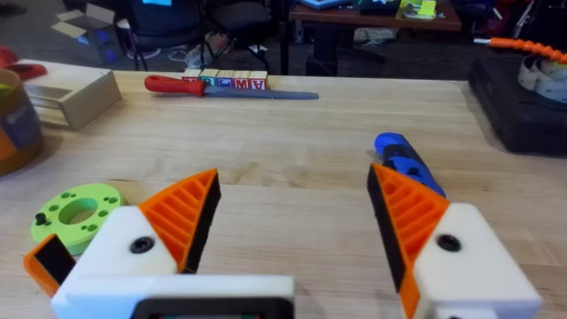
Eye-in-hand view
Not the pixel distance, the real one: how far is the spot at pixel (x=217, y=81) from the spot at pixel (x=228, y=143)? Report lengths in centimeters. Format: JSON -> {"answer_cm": 16.5}
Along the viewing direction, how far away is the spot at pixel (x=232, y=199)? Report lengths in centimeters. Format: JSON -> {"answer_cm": 38.6}
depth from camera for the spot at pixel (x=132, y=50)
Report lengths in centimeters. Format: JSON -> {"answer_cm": 300.3}
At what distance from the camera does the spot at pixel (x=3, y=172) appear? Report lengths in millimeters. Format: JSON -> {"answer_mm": 413}
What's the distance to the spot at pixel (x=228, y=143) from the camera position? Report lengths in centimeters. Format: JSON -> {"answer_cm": 47.1}
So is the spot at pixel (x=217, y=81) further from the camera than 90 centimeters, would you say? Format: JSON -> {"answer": false}
